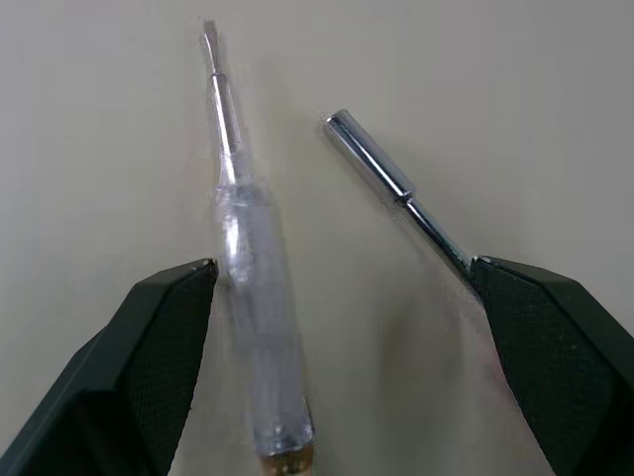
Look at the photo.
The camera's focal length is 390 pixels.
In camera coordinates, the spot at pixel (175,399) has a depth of 7.3 cm.
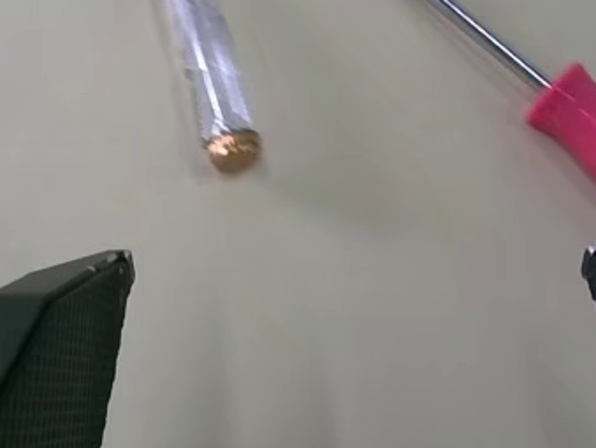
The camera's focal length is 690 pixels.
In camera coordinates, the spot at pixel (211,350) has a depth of 16.1 cm.
